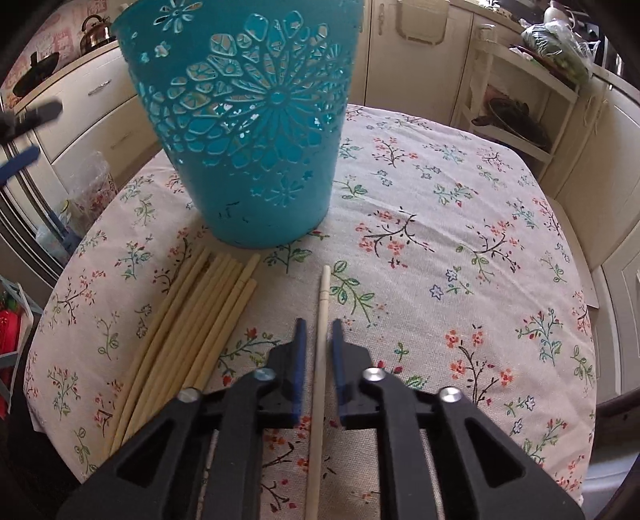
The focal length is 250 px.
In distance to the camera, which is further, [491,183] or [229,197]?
[491,183]

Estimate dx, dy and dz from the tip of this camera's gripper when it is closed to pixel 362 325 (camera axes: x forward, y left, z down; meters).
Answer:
(0.002, -0.022, -0.005)

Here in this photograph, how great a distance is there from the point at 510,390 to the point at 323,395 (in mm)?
112

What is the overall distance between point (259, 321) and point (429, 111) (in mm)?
1041

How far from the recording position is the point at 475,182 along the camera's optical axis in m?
0.208

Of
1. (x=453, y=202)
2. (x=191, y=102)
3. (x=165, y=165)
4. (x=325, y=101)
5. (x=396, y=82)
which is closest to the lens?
(x=191, y=102)

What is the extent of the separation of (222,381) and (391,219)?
0.507 ft

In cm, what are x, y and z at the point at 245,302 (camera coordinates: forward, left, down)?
(13.8, 4.3, 2.0)

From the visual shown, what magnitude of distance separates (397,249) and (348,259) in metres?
0.035

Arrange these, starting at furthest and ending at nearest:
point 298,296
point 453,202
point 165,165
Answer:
point 165,165 > point 453,202 > point 298,296

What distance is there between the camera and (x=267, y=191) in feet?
0.395

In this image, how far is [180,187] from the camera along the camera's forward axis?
202mm

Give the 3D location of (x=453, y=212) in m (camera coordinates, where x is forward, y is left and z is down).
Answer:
(0.182, -0.111, -0.047)

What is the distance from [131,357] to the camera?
0.114 metres

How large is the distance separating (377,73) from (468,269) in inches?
37.47

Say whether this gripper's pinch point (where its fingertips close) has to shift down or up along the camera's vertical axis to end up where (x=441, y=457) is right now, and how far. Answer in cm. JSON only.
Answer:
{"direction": "down", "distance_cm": 2.0}

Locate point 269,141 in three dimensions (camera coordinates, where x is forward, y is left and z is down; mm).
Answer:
(96, 22, -56)

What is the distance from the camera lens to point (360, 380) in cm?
7.9

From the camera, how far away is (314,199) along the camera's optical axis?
0.147 meters

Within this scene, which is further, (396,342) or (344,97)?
(396,342)

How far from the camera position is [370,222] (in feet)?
0.567

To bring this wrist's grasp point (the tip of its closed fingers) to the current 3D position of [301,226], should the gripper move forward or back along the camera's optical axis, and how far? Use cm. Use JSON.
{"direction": "forward", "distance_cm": 2.8}

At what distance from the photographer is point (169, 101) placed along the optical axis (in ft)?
0.224

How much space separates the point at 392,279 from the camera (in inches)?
5.83

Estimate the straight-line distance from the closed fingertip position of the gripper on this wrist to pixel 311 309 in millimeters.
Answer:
17

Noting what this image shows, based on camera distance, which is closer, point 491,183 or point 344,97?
point 344,97

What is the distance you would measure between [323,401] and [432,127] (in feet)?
1.124
